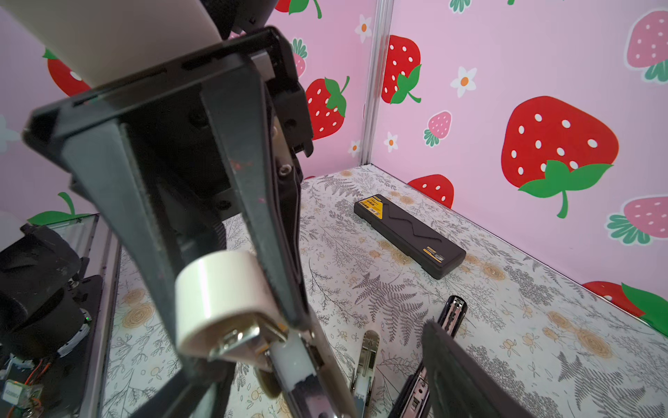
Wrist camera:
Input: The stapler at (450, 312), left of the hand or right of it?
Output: right
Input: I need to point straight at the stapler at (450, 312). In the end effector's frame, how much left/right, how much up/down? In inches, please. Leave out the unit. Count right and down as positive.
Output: 7.1, 8.0
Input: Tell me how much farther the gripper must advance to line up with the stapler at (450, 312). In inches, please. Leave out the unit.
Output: 6.9
